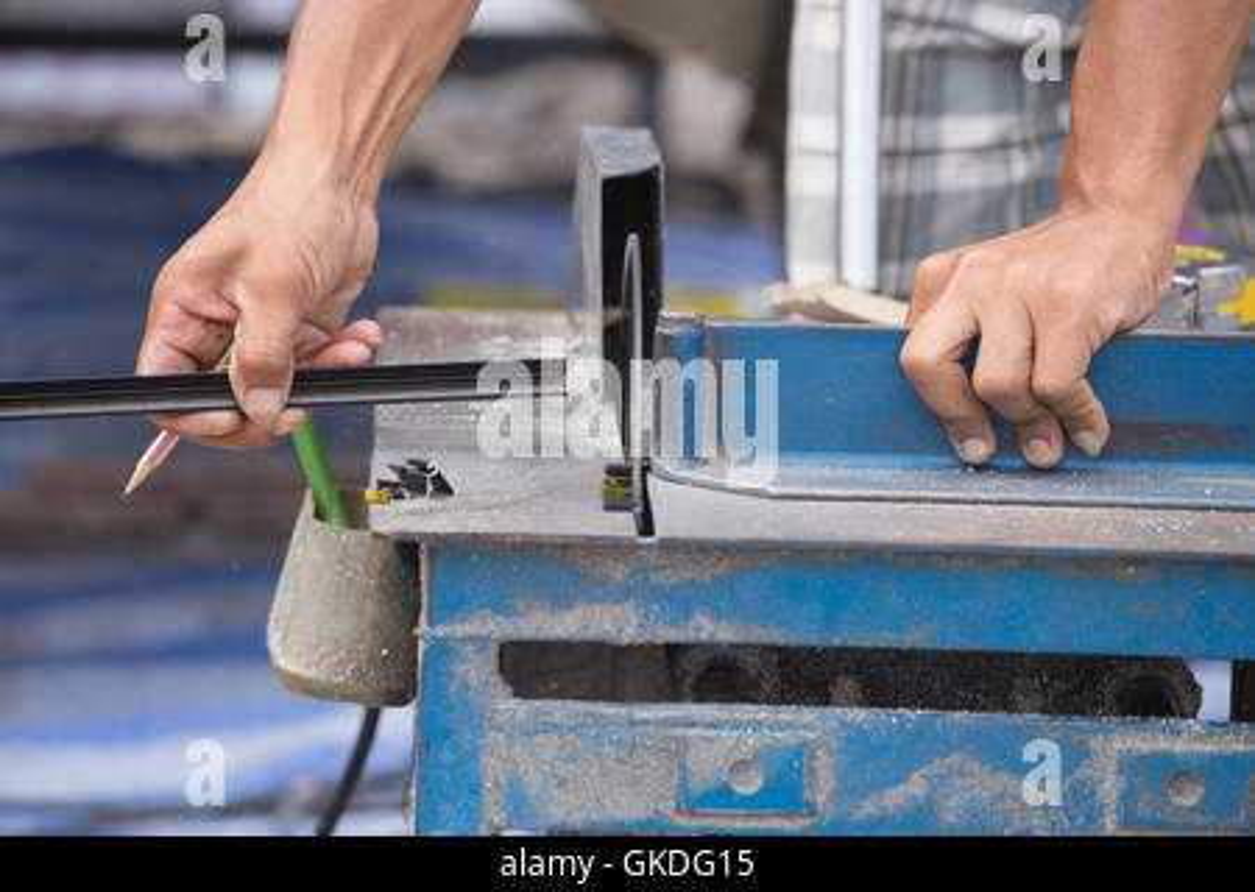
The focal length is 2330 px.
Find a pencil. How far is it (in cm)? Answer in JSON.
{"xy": [160, 447], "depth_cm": 109.7}
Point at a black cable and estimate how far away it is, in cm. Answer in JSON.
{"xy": [350, 773], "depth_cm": 142.6}
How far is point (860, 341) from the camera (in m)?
1.018
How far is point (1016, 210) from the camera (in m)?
1.629
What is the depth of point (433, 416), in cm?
111.2
